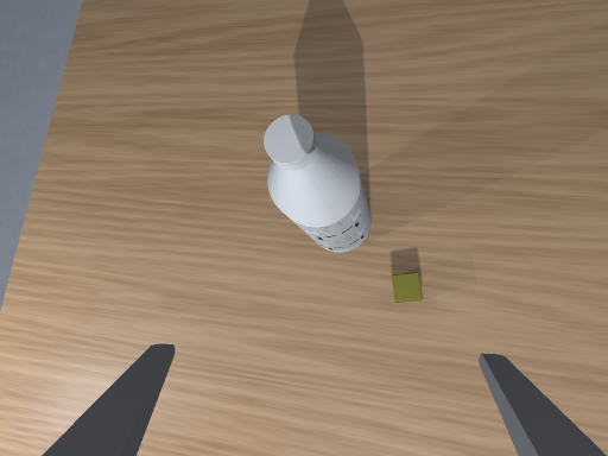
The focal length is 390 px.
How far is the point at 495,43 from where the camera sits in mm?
430

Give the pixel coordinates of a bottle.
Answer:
[317, 184]

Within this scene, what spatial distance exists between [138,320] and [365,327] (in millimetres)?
265

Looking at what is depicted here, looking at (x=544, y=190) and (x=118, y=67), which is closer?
(x=544, y=190)

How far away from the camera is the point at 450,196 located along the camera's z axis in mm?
406

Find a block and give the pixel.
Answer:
(406, 286)

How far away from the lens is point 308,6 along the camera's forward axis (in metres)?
0.50

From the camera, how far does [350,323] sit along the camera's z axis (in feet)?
1.32

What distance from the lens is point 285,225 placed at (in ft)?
1.45

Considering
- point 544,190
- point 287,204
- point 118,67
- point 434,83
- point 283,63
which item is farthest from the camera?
point 118,67

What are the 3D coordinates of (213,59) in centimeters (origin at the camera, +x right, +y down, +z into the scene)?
(-12.0, -22.2, 51.4)

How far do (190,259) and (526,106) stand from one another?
40.6 cm

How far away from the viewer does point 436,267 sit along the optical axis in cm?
39.5

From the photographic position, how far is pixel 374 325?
1.300 feet

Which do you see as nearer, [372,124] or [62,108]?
[372,124]

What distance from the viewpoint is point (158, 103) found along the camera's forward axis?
51.9cm

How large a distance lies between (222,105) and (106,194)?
19.1 cm

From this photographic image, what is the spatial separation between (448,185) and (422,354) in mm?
174

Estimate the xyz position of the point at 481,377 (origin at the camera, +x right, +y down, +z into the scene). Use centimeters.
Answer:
(16.6, 14.0, 36.5)
